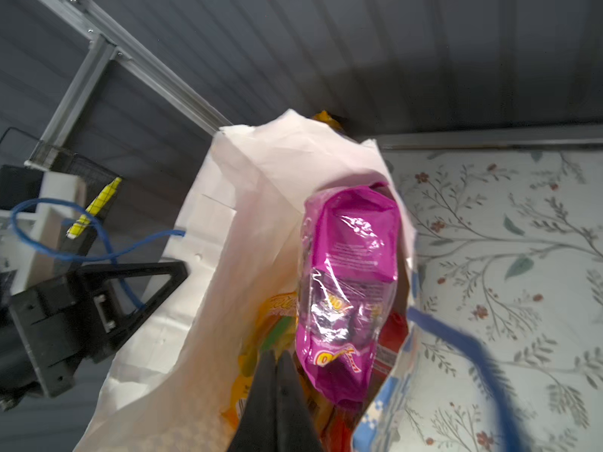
<question>What's the distance to the spot at pixel (410, 169) from the camera position?</question>
<answer>41.2cm</answer>
<question>Kindly provide the distance between the spot at pixel (108, 15) and the spot at pixel (530, 138).</question>
<answer>71.4cm</answer>
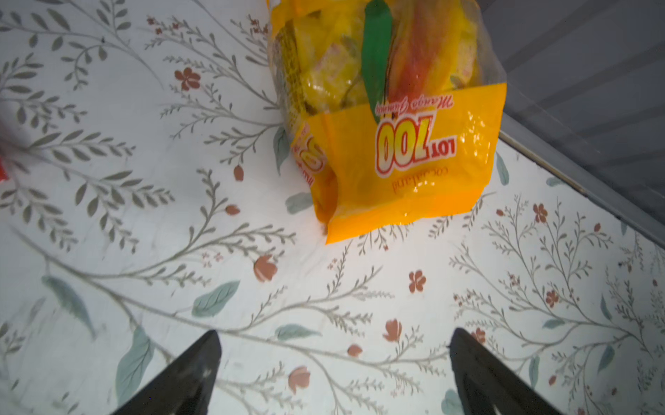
<question>What's the distance to the spot at pixel (487, 342) from the camera position?</question>
<answer>20.0cm</answer>
<question>Kindly provide the distance between the spot at pixel (487, 342) and the spot at pixel (609, 350).</question>
<answer>15.5cm</answer>
